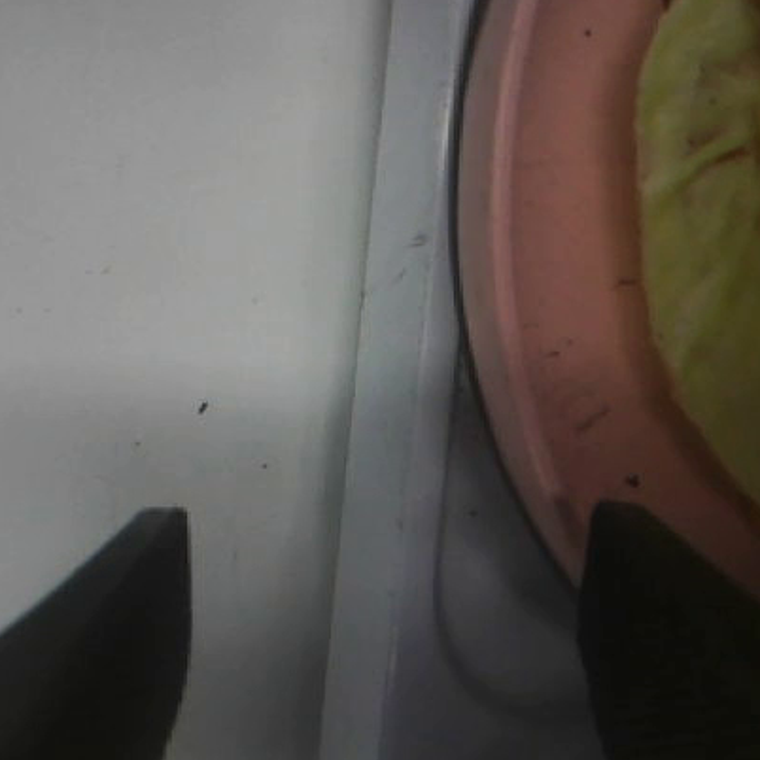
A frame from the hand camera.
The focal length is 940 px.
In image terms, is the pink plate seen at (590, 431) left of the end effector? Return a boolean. false
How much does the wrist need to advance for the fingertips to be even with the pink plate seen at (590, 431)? ~55 millimeters
